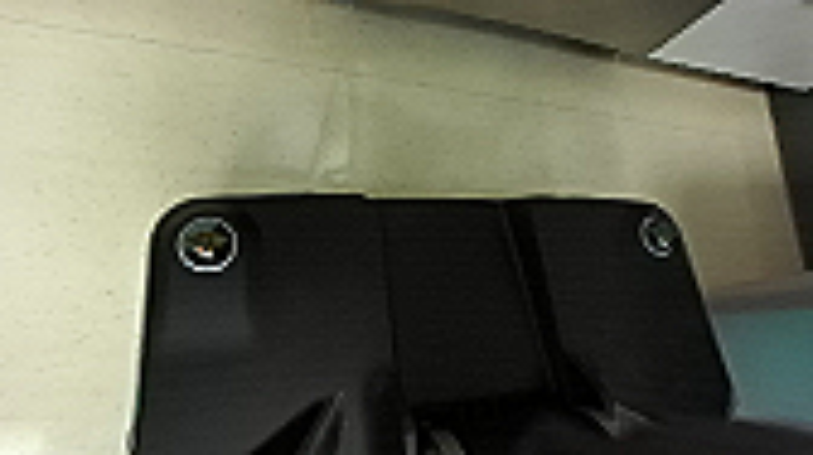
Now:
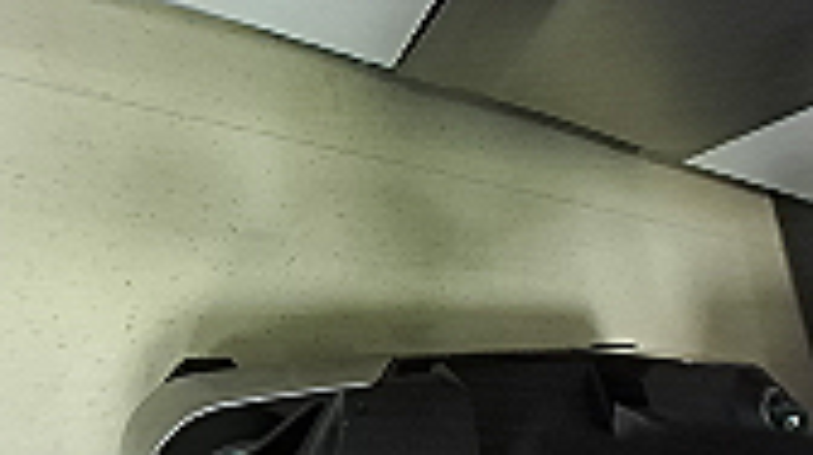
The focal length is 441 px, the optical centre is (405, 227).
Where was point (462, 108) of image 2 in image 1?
[430, 26]
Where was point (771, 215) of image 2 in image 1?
[766, 112]
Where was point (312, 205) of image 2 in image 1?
[298, 114]
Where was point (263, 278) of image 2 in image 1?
[261, 170]
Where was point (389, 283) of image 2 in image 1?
[365, 173]
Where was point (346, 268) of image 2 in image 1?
[328, 162]
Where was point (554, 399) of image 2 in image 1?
[463, 225]
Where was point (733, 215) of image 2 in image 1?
[719, 111]
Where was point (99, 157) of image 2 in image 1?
[132, 83]
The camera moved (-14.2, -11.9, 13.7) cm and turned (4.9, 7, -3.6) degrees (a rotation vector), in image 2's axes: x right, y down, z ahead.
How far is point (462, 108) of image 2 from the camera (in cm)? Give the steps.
Same point in image 1: (430, 26)
Lens distortion: small
Without the rotation = (430, 26) rotated by (-4.9, -7, 3.6) degrees = (387, 70)
Parallax in x = 387 - 462 = -75 px
Pixels from centre = 387 - 405 = -18 px
Depth = (focal length * move right - pixels from centre * move ahead) / parallax = (441 * (-14.2) - (-18) * 13.7) / (-75) = (-6262.2 - (-246.6)) / (-75) = -6015.6 / (-75) = 80.2 cm
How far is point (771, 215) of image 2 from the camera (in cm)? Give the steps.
Same point in image 1: (766, 112)
Lens distortion: small
Without the rotation = (766, 112) rotated by (-4.9, -7, 3.6) degrees = (684, 178)
Parallax in x = 684 - 771 = -87 px
Pixels from centre = 684 - 405 = 279 px
Depth = (focal length * move right - pixels from centre * move ahead) / parallax = (441 * (-14.2) - 279 * 13.7) / (-87) = (-6262.2 - 3822.3) / (-87) = -10084.5 / (-87) = 115.9 cm
